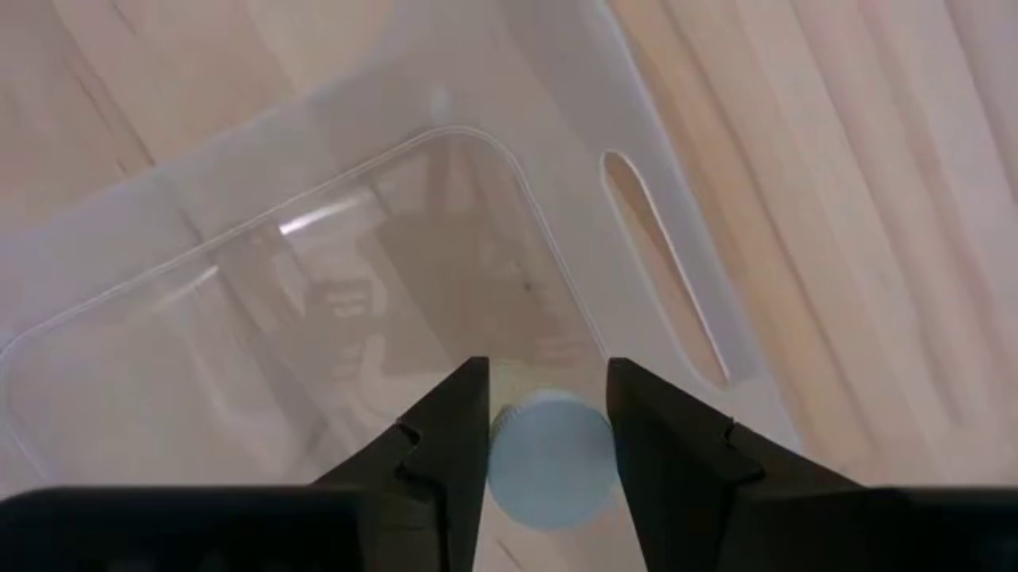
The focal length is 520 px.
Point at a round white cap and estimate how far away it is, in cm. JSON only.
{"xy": [549, 463], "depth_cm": 9.7}
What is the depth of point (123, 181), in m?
0.151
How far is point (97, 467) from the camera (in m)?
0.157
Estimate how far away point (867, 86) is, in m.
0.174
